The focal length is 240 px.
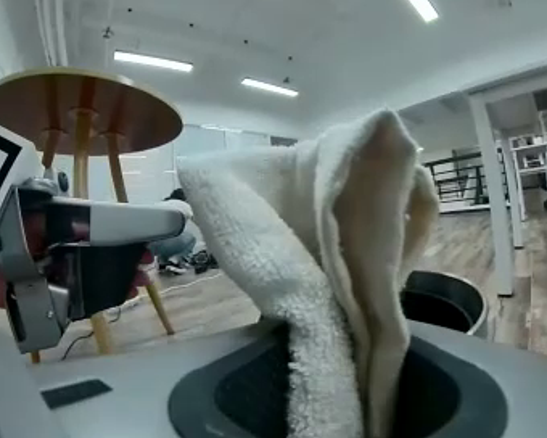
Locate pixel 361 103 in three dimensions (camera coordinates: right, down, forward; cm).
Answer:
(177.9, -245.8, 457.5)

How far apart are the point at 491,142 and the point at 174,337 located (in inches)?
52.19

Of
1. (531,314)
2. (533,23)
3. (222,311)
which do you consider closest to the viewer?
(531,314)

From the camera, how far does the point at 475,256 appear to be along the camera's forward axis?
3.553 feet

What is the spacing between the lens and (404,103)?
3798 millimetres

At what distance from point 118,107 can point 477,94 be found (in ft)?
3.485

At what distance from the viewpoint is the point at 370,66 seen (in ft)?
13.799

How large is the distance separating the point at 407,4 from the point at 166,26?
155.36 inches

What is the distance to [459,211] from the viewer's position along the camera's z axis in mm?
3246

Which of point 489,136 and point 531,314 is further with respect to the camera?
point 489,136

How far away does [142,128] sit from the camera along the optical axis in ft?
2.299

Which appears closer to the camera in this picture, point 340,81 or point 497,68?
point 497,68

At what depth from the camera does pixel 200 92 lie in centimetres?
458.2

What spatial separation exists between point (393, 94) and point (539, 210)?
3323 millimetres

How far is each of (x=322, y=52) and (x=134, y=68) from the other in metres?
3.592

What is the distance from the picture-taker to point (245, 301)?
121.9cm

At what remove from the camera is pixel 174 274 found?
6.580 ft

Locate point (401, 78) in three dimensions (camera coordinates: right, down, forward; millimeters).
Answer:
(2331, -2712, 3739)

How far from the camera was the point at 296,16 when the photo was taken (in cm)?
330.5

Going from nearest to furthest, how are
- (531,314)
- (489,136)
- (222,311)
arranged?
(531,314) → (489,136) → (222,311)

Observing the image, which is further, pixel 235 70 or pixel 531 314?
pixel 235 70

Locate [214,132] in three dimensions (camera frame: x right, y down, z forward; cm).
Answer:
(-125.8, -174.0, 494.2)

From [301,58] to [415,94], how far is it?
2.480m
